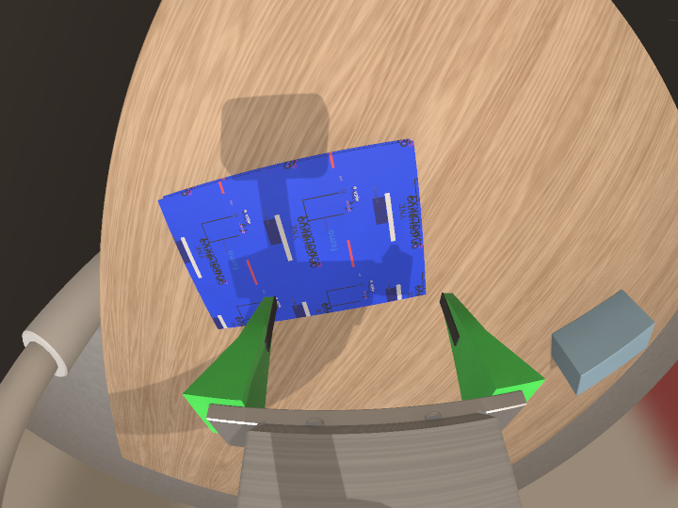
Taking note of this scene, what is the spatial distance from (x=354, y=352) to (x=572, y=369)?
254mm

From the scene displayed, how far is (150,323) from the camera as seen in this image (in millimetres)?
273

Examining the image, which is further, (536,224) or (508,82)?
(536,224)

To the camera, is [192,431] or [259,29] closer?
[259,29]

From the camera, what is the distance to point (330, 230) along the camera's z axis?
8.73 inches

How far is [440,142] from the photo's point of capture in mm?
202

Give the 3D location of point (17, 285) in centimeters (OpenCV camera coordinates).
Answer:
(-68.6, 6.7, 40.9)

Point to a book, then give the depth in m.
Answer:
[304,234], 0.222 m

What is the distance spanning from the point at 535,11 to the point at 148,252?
36.8 cm

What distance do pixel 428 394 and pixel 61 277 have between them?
89.2 cm

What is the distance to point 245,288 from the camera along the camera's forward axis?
24.3cm

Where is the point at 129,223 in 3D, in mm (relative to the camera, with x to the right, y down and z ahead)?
(-175, -26, 220)

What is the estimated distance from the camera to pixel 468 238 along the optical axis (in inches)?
9.47

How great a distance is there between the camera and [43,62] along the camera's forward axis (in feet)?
0.90

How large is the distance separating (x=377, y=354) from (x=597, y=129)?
30.3 centimetres

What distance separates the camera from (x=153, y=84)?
169 millimetres

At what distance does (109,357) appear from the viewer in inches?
11.84

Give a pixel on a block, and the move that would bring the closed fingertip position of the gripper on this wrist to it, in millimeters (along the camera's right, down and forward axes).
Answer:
(601, 341), offset (292, 79, 119)
